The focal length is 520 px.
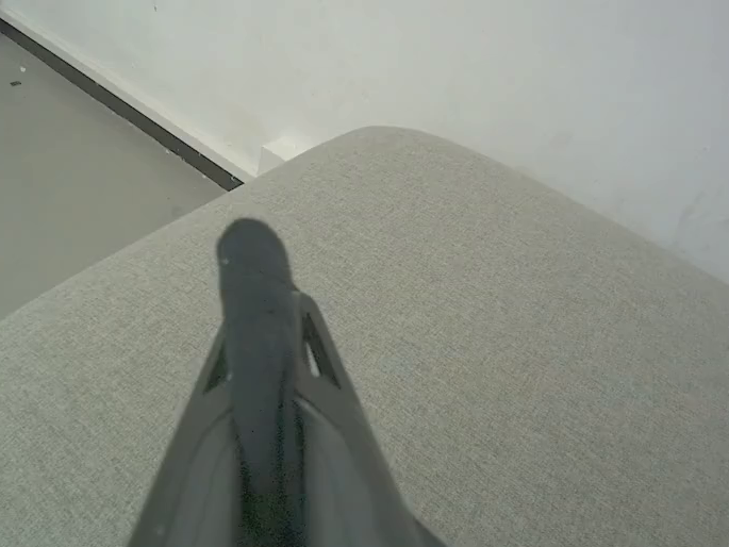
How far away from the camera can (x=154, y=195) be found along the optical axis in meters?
0.91

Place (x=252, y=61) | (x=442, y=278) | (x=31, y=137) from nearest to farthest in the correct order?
(x=442, y=278)
(x=252, y=61)
(x=31, y=137)

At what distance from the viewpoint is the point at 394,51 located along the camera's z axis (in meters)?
0.64

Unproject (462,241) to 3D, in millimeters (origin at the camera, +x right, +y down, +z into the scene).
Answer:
(69, -24, 391)

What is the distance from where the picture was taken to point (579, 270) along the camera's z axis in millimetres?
398

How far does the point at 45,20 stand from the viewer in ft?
3.54

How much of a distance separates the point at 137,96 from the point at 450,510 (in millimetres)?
1026

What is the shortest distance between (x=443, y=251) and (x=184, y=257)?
6.94 inches

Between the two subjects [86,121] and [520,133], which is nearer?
[520,133]

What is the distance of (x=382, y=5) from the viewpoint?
2.022ft

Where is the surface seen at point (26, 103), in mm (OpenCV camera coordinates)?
(-746, -374, 1038)

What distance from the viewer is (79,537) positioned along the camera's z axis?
19.7cm

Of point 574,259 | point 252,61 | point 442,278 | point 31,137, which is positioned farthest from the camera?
point 31,137

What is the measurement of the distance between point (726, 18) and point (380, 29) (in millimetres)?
346

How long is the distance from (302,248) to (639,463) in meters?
0.22

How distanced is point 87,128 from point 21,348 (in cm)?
93.5

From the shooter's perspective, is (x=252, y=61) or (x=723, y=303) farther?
(x=252, y=61)

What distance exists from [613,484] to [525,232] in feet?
0.66

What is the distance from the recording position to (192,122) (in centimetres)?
95.1

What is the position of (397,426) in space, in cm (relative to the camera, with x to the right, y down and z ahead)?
(1.5, 7.4, 26.4)

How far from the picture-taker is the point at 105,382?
24.5 centimetres

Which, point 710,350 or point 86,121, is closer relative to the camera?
point 710,350

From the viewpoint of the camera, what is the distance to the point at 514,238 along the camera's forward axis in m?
0.41
